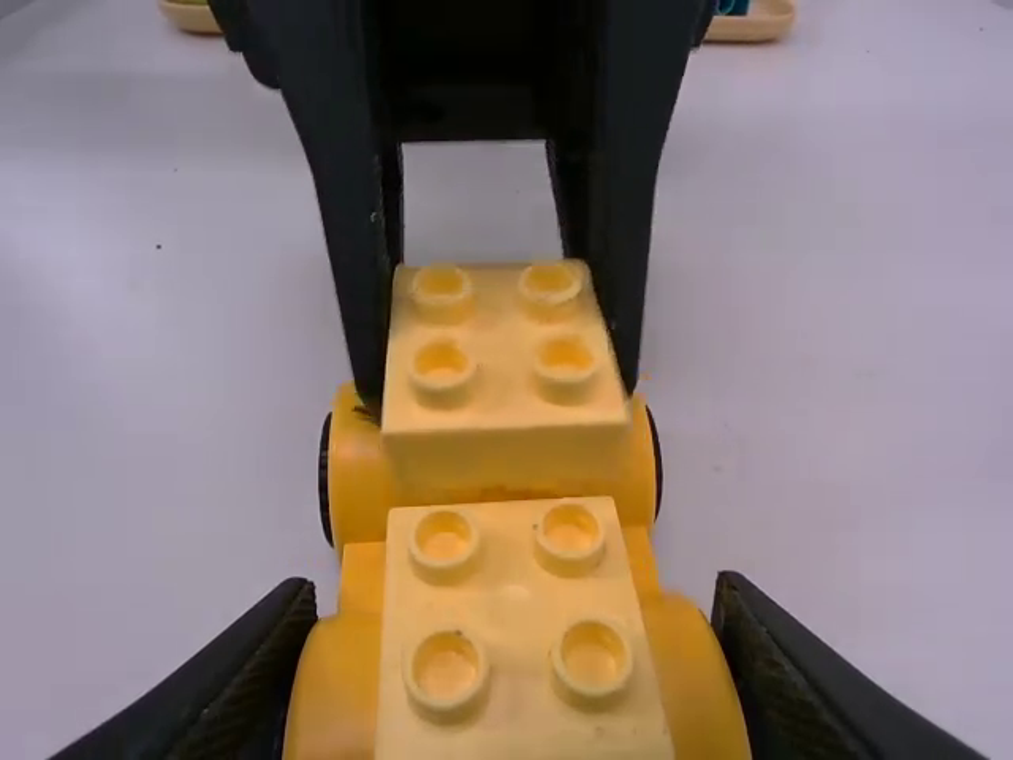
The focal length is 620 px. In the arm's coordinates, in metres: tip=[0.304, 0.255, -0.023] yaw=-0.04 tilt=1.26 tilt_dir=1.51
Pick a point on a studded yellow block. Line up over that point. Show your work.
Studded yellow block: pixel (516, 616)
Where the gripper would land: (512, 614)
Offset right in the picture ≈ -0.001 m
Offset up in the picture ≈ -0.011 m
Picture right, in the arm's axes = (cos(yaw), sin(yaw)) = (cos(-0.04), sin(-0.04)) = (0.999, -0.040)
Picture up, in the arm's axes = (-sin(yaw), cos(yaw)) = (0.040, 0.999)
Move = offset right × picture right + offset up × picture up = -0.001 × (0.999, -0.040) + (-0.011) × (0.040, 0.999) = (-0.001, -0.011) m
New position = tip + move = (0.304, 0.255) + (-0.001, -0.011) = (0.303, 0.244) m
Length of the move = √((-0.001)² + (-0.011)²) = 0.011 m
Already lined up (within 0.02 m)? 0.011 < 0.02, so yes
